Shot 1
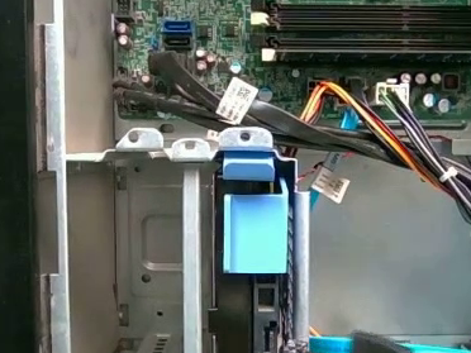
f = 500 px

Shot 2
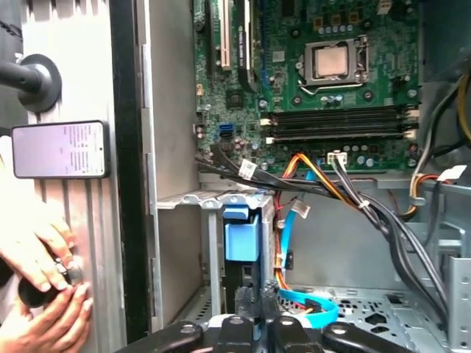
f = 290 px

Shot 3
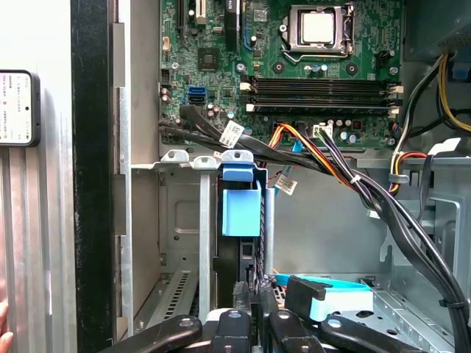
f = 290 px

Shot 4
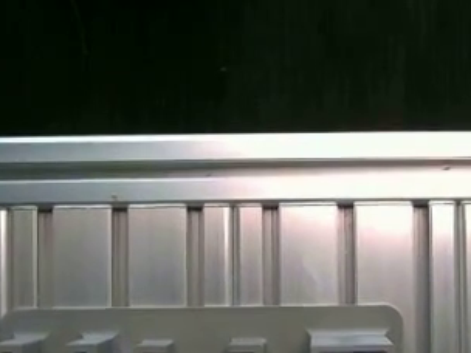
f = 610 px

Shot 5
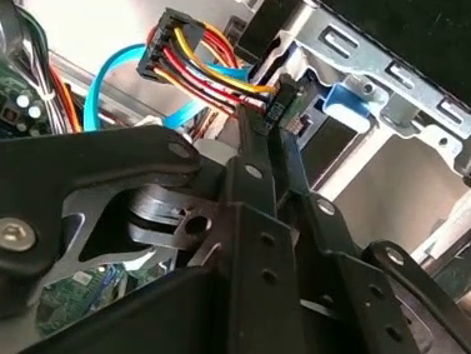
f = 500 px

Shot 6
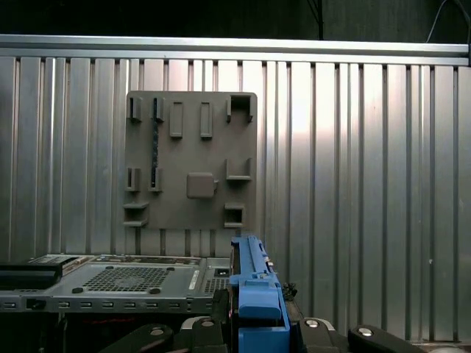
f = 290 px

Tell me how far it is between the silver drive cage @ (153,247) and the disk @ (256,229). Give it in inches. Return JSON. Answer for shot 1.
{"answer_in": 6.6}
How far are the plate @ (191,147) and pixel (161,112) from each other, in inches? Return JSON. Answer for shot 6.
{"answer_in": 2.7}
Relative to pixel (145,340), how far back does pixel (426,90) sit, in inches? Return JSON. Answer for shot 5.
{"answer_in": 3.5}
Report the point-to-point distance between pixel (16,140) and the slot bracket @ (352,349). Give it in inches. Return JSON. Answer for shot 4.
{"answer_in": 8.0}
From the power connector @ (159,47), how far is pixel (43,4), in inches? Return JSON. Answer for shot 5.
{"answer_in": 7.5}
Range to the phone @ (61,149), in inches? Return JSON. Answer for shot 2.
{"answer_in": 16.0}
